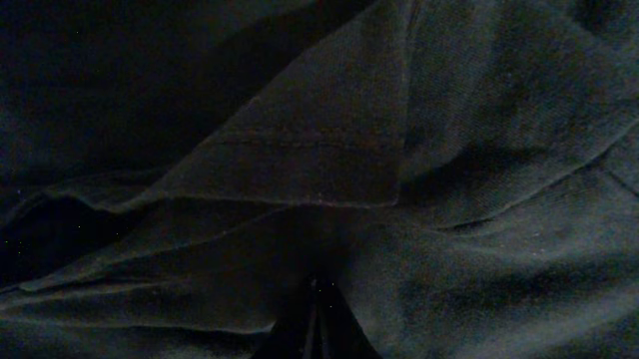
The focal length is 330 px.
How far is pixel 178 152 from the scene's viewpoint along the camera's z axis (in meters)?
0.093

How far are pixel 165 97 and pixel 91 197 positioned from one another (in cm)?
3.6

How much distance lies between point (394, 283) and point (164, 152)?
0.251 feet

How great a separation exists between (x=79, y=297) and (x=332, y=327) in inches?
3.33

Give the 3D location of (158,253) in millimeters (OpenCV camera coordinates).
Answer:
(-46, 22, 94)

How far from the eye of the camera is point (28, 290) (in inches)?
3.88

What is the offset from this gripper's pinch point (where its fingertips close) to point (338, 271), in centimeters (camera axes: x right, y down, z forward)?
(0.7, -0.7, 0.0)

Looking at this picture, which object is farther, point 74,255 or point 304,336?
point 74,255

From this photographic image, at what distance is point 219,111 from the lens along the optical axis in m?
0.089

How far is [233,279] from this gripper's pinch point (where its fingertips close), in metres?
0.026

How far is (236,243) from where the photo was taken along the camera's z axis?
0.095 meters

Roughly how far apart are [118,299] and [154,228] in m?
0.028

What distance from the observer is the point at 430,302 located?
91mm

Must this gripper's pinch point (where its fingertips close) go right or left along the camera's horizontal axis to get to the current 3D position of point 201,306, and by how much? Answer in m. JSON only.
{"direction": "left", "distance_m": 0.036}

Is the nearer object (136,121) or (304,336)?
(304,336)

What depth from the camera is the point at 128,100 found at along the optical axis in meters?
0.093

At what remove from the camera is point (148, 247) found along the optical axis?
0.094 meters

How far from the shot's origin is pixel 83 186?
94 mm

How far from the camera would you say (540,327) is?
0.287 feet

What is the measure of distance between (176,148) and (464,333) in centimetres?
9.7

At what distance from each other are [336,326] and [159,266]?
60mm

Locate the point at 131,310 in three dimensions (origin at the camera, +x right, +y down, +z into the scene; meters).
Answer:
(-0.058, 0.042, 0.101)

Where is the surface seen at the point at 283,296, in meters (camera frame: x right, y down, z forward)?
(-0.010, 0.036, 0.099)

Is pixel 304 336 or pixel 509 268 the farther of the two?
pixel 509 268
